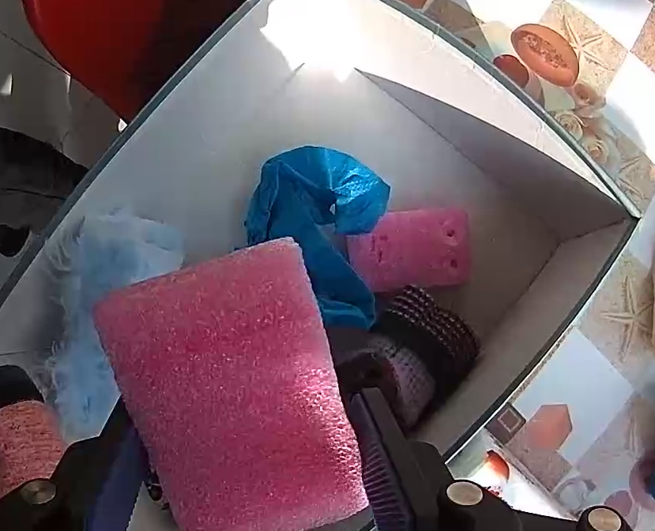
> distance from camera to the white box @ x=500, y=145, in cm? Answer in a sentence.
It's about 24.2 cm away.
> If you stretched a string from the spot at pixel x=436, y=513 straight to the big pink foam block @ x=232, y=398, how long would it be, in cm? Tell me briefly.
Approximately 4.8 cm.
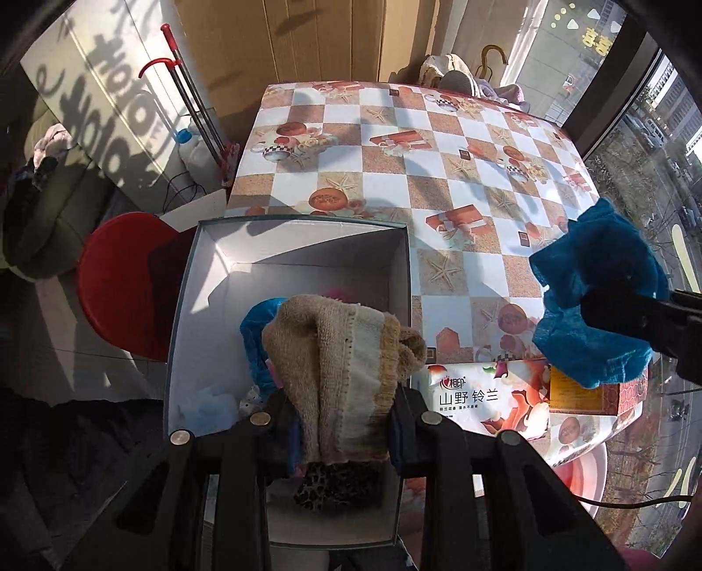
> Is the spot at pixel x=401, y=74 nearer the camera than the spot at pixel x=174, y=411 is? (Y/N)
N
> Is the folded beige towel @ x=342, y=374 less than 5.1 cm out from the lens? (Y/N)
N
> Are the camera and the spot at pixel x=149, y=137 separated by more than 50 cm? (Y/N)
Y
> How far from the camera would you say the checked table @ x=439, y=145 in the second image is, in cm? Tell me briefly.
About 39.0 cm.
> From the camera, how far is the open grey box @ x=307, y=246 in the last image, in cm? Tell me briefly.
28.4 cm.
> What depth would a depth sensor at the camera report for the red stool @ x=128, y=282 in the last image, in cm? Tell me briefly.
Approximately 44.4 cm.
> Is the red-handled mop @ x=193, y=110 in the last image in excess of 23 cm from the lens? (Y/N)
Y
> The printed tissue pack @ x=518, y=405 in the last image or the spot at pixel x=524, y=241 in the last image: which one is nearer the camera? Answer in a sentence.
It's the printed tissue pack @ x=518, y=405 in the last image.
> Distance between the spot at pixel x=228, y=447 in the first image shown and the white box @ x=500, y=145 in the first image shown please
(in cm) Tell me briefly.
~20.9 cm
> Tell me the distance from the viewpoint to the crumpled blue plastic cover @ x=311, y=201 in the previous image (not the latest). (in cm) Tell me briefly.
About 26.4 cm.
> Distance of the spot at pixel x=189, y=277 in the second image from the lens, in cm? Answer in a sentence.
It's 22.0 cm away.
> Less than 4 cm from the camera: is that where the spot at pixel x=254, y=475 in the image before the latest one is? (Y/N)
N
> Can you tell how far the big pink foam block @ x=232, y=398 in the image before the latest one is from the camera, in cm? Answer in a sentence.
The big pink foam block @ x=232, y=398 in the image before the latest one sits about 9.8 cm away.
